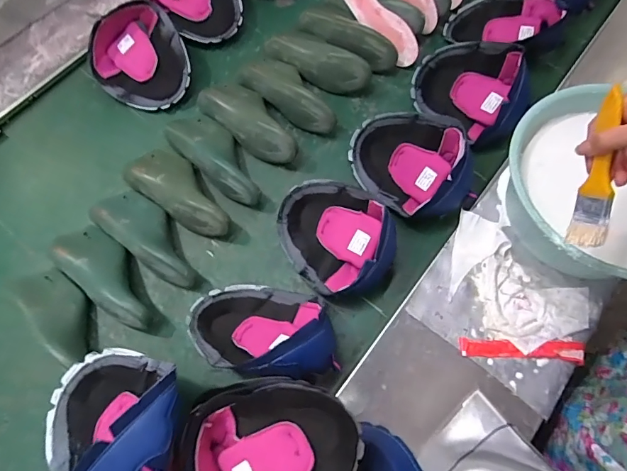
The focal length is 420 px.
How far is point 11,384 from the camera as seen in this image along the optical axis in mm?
627

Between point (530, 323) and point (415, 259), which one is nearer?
point (530, 323)

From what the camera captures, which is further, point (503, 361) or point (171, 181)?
point (171, 181)

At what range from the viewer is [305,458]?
49.0cm

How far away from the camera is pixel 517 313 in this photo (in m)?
0.625

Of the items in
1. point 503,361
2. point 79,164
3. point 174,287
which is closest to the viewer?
point 503,361

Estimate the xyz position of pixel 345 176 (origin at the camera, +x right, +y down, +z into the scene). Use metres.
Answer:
(0.058, -0.105, 0.748)

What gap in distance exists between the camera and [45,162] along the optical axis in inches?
30.35

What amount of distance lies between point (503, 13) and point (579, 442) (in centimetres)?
79.5

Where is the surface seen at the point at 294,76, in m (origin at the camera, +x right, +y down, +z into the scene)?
(-0.036, -0.301, 0.792)

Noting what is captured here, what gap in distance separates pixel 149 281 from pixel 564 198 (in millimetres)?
714

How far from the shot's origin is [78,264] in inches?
25.58

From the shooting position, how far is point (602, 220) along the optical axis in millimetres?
420

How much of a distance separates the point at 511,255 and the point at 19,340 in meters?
0.786

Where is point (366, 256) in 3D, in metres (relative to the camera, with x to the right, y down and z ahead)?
(0.083, 0.033, 0.653)

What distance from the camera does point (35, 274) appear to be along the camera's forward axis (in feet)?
2.200

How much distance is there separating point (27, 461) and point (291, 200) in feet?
1.756

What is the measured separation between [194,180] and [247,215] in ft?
0.356

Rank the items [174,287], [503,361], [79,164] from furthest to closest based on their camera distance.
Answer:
[79,164] > [174,287] > [503,361]

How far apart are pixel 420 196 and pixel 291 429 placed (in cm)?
41.3

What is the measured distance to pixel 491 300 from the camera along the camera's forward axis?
0.637m

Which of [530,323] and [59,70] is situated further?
[59,70]

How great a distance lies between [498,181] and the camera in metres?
0.717
